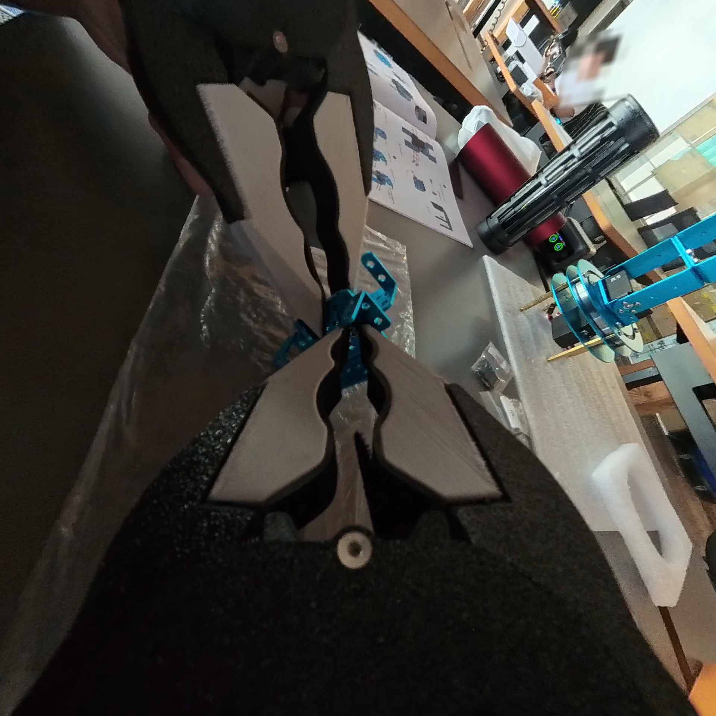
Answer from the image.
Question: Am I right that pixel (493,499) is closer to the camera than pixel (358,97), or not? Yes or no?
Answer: yes

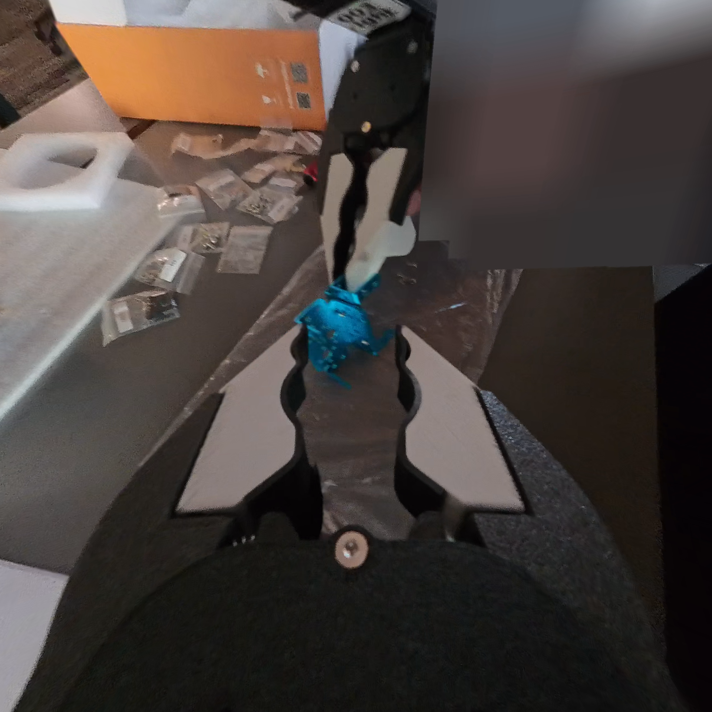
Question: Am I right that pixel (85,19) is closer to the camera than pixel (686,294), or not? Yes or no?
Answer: no

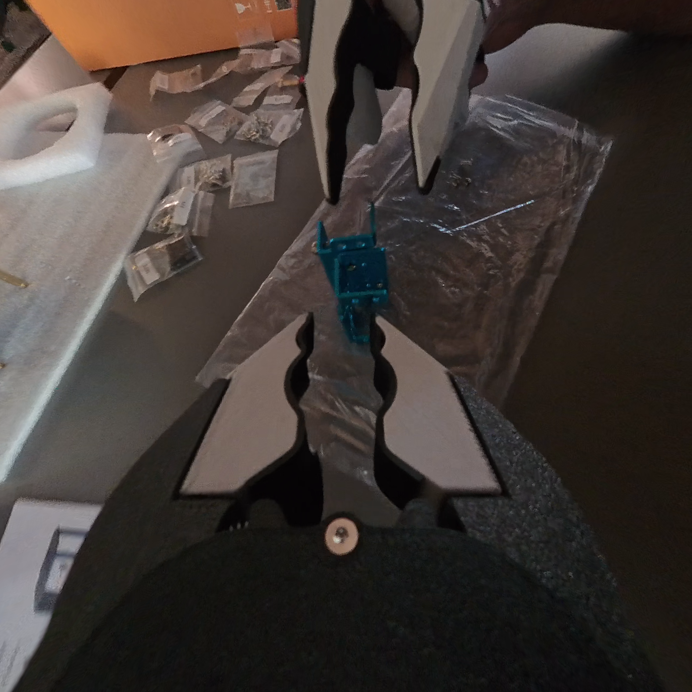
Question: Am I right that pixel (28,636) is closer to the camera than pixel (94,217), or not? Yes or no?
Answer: yes

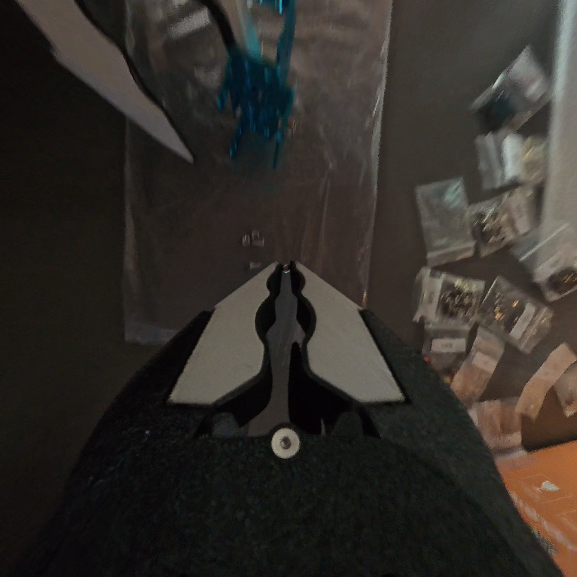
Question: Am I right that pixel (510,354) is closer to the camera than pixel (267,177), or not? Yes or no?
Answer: no

